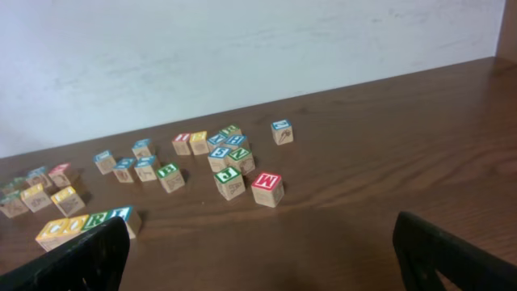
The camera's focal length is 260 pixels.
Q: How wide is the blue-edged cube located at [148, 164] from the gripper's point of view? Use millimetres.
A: 35 mm.
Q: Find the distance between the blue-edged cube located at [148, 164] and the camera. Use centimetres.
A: 42.7 cm.
